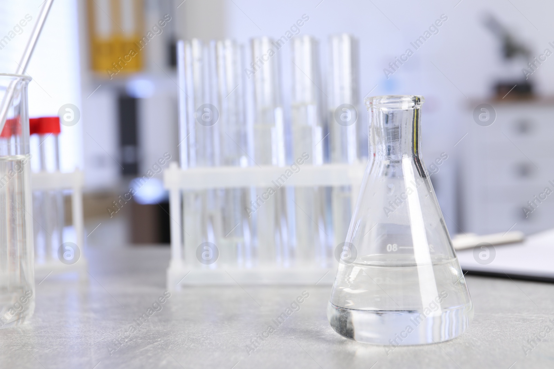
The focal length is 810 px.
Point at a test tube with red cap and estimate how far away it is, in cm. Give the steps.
Location: (47, 197)
Endpoints: (46, 117), (48, 260)
Size in the image = sqrt((48 - 46)**2 + (260 - 117)**2) = 143 px
Physical size ~ 10.9 cm
Depth = focal length * physical size / size in the image = 810 * 10.9 / 143 = 61.7 cm
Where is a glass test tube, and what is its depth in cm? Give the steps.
Location: (308, 145)
Endpoints: (304, 36), (311, 260)
Size in the image = sqrt((311 - 304)**2 + (260 - 36)**2) = 224 px
Physical size ~ 16.5 cm
Depth = focal length * physical size / size in the image = 810 * 16.5 / 224 = 59.7 cm
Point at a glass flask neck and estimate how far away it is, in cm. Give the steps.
Location: (395, 127)
Endpoints: (394, 96), (396, 161)
Size in the image = sqrt((396 - 394)**2 + (161 - 96)**2) = 65 px
Physical size ~ 3.5 cm
Depth = focal length * physical size / size in the image = 810 * 3.5 / 65 = 43.6 cm
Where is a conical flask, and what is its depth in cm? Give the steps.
Location: (398, 244)
Endpoints: (393, 95), (402, 343)
Size in the image = sqrt((402 - 393)**2 + (343 - 95)**2) = 248 px
Physical size ~ 13.4 cm
Depth = focal length * physical size / size in the image = 810 * 13.4 / 248 = 43.8 cm
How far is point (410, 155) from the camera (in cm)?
44.6
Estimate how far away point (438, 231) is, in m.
0.440
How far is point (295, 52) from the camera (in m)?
0.611
